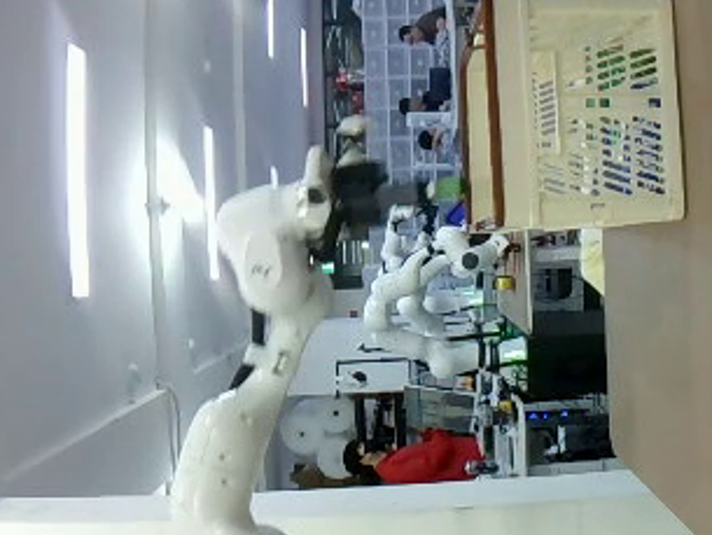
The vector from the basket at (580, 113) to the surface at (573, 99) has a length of 15 mm.
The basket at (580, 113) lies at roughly 805 mm from the camera.
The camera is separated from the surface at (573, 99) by 805 mm.
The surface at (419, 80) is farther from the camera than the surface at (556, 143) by 4720 mm.
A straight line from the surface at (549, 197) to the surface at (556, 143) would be 53 mm long.
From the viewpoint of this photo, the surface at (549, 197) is 812 mm away.
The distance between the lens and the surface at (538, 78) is 810 mm.
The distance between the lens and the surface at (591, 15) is 799 mm.
